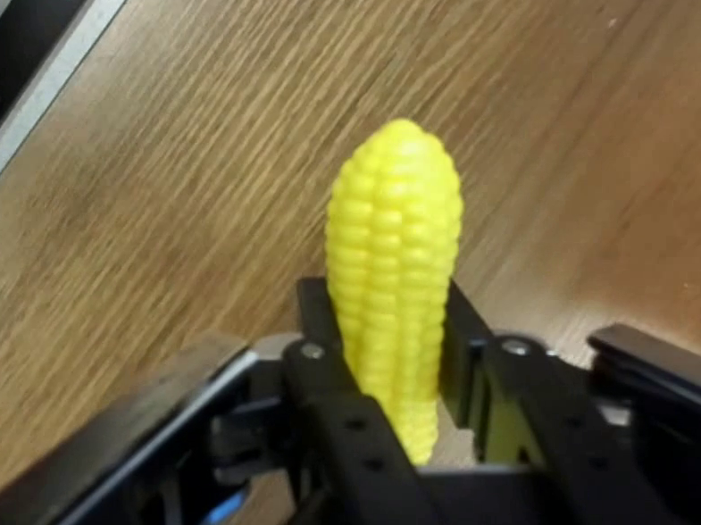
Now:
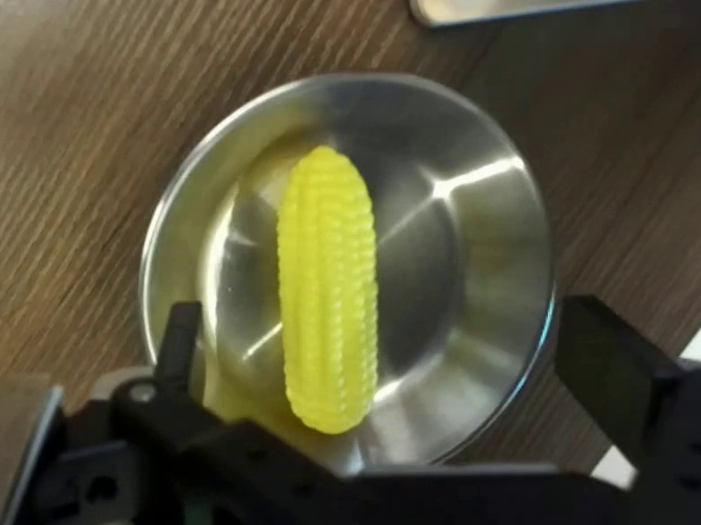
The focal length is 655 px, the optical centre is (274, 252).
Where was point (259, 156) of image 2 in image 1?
hidden
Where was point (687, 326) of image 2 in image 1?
out of view
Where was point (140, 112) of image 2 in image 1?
hidden
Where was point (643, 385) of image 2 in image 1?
on the gripper
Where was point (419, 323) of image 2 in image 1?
out of view
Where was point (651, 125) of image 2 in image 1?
out of view
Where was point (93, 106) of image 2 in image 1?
hidden
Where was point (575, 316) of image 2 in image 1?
on the gripper
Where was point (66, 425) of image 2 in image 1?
on the gripper
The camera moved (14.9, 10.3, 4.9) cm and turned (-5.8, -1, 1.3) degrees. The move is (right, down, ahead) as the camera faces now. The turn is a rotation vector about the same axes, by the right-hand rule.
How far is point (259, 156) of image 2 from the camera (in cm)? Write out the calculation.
Same point in image 1: hidden, so can't triangulate
Estimated depth ~ 22.1 cm
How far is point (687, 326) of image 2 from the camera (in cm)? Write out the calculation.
Same point in image 1: out of view, so can't triangulate
Estimated depth ~ 27.1 cm
